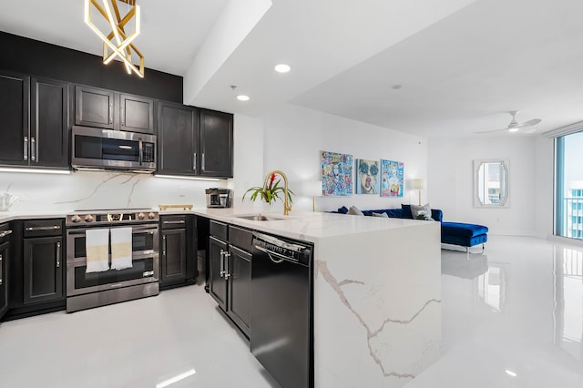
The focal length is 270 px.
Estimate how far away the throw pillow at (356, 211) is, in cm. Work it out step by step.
Edge pixels: (346, 213), (364, 214)
Physical span: about 29.1 cm
Span in the image = sqrt((364 - 346)^2 + (214 - 213)^2) = 18 px
Distance from the camera = focal length * physical span / span in the image = 270 * 29.1 / 18 = 436.5 cm
